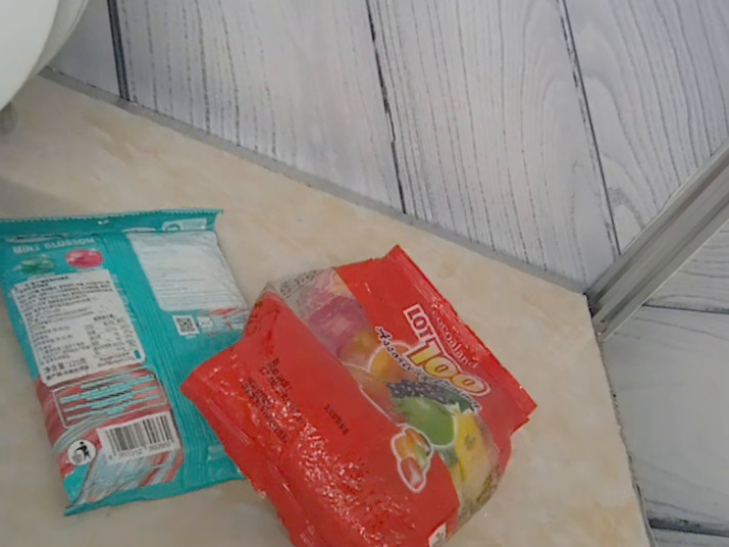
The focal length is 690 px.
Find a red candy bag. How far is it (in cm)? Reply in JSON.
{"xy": [363, 407], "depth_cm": 32.5}
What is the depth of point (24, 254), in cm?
34.9
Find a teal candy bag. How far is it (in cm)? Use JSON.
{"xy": [125, 305], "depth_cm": 35.5}
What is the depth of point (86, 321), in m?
0.34
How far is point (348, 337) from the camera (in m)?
0.35
